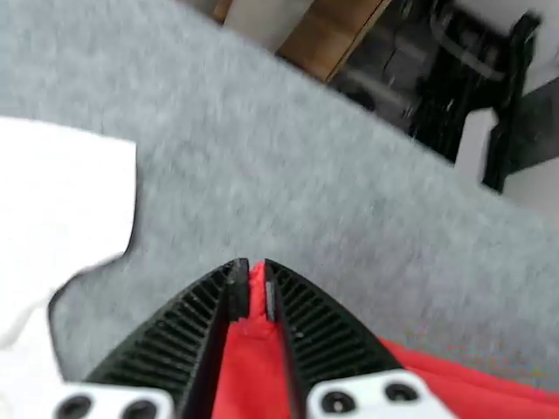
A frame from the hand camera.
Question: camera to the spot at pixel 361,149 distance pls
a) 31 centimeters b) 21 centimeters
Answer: a) 31 centimeters

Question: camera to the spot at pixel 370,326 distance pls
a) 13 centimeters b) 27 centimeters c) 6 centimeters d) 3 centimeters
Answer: b) 27 centimeters

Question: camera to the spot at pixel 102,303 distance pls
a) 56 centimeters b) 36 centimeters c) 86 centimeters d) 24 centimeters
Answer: d) 24 centimeters

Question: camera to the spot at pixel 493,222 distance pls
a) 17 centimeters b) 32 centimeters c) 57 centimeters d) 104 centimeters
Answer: b) 32 centimeters

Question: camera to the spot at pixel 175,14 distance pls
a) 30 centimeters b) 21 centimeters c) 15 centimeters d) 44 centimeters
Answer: a) 30 centimeters

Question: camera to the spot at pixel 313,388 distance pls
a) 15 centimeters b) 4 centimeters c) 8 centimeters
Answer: c) 8 centimeters

